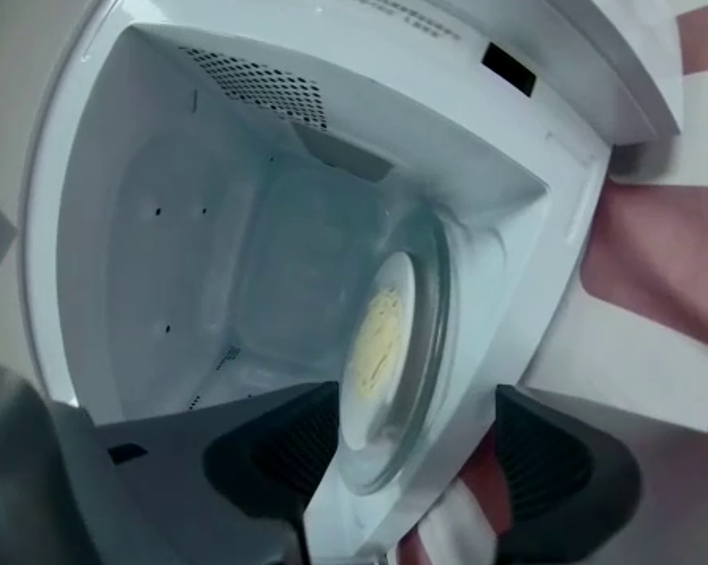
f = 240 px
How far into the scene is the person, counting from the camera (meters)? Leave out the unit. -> Not in view
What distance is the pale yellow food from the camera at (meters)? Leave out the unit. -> 0.187
